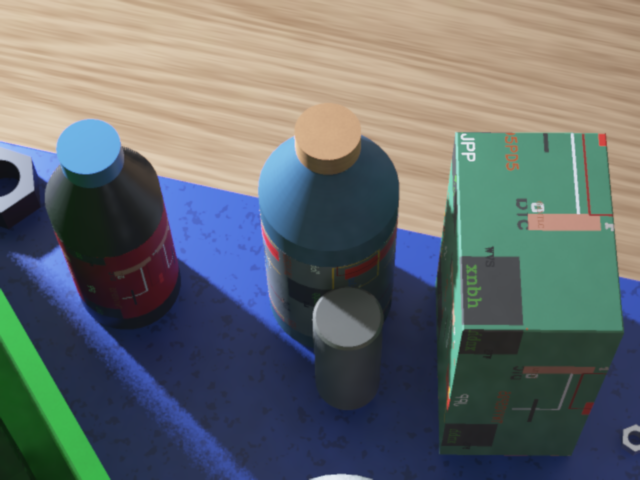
The box at (525, 292) and the nut at (625, 441): distance (meters)? Tell me briefly.
Best guess: 0.167 metres.
Say how far the bottle at (112, 227) is from the cylinder at (347, 347). Use meters. Tell me briefly.
Roughly 0.127 metres.
Which sits closer to the camera, the box at (525, 292) or the nut at (625, 441), in this frame? Tell me briefly.
Should be the box.
From the camera, how far is pixel (105, 189) (meters)? Tell me briefly.
Maybe 0.670 metres.
Estimate the camera's range to the cylinder at (347, 347). Use meters. Tell me briefly.
The camera is 0.679 metres from the cylinder at (347, 347).
